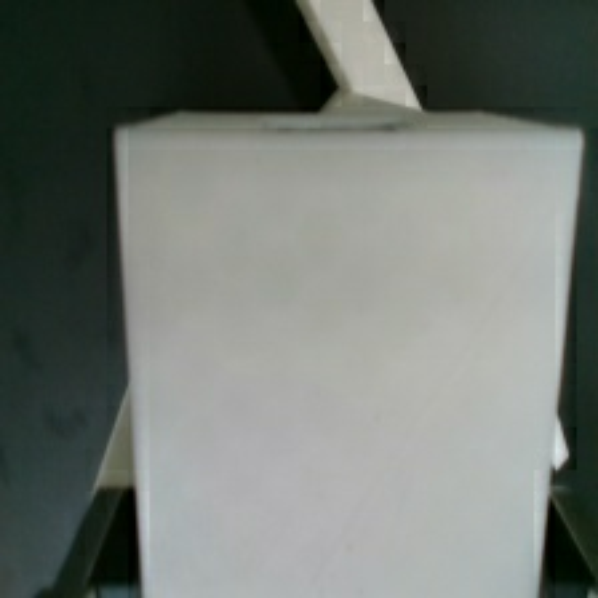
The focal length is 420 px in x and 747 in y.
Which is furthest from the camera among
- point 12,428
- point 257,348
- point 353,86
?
point 12,428

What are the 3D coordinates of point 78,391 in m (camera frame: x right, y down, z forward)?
(-0.119, 0.029, 0.225)

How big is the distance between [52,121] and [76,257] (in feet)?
0.125

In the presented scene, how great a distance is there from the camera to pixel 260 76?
21.1 centimetres

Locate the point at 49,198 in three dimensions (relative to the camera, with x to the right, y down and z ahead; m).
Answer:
(-0.125, -0.026, 0.208)

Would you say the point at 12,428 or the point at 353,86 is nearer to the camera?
the point at 353,86

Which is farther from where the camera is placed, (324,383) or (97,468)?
(97,468)

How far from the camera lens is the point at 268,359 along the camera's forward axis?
6.7 cm

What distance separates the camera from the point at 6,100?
0.198 m

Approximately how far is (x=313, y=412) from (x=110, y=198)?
17.8 cm

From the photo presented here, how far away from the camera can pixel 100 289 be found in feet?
0.715

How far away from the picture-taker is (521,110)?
0.233 meters

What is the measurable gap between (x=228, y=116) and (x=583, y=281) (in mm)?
216

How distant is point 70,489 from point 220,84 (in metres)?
0.149

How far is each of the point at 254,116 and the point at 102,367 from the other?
0.110 metres

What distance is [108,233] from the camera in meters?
0.214

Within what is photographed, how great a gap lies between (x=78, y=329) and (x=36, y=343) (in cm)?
2.1

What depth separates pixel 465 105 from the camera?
22.8cm

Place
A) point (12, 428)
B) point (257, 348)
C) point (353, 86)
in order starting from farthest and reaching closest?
point (12, 428) → point (353, 86) → point (257, 348)

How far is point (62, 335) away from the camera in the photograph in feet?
0.719

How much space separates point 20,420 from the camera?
0.732ft

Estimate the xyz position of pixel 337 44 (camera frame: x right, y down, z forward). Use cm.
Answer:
(1.5, -6.2, 18.6)
